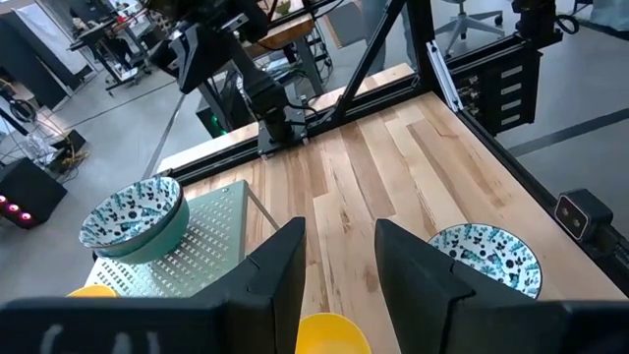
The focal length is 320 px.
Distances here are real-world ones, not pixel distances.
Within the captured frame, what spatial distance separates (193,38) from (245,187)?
20.6 centimetres

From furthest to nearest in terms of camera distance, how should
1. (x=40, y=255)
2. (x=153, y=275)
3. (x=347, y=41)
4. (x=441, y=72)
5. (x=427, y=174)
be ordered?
(x=347, y=41), (x=40, y=255), (x=441, y=72), (x=427, y=174), (x=153, y=275)

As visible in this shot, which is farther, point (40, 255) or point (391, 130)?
point (40, 255)

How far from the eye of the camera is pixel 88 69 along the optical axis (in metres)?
5.503

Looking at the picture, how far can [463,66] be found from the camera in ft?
2.394

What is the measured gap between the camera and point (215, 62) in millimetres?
412

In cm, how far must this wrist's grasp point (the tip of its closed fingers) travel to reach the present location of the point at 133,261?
35.1

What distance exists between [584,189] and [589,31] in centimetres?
278.9

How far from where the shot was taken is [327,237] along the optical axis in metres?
0.543

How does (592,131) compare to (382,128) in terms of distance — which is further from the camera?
(592,131)

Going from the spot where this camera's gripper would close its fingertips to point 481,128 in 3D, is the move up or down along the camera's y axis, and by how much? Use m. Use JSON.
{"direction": "up", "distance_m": 0.117}

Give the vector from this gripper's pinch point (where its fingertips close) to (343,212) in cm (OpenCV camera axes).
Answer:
(3.8, 3.9, 46.1)

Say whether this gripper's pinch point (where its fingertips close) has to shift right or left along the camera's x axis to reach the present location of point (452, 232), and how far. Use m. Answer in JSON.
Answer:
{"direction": "right", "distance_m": 0.164}

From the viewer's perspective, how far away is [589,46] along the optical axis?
219.2cm

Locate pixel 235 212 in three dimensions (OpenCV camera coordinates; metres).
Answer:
(-0.109, 0.044, 0.428)

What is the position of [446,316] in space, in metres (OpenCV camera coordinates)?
(0.025, 0.027, 0.062)

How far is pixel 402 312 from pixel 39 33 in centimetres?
688.9

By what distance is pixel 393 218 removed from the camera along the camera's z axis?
52.2 cm

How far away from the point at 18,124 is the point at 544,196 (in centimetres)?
562.5

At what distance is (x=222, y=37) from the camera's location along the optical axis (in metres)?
0.403

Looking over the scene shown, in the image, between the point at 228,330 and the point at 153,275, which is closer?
the point at 228,330

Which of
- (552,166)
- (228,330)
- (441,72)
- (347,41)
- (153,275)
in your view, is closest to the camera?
(228,330)

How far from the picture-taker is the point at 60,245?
2687mm

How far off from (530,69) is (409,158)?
39.7cm

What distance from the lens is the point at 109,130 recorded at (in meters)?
4.486

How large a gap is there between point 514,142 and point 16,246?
422.4cm

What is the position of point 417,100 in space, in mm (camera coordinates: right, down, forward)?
(233, -184, 736)
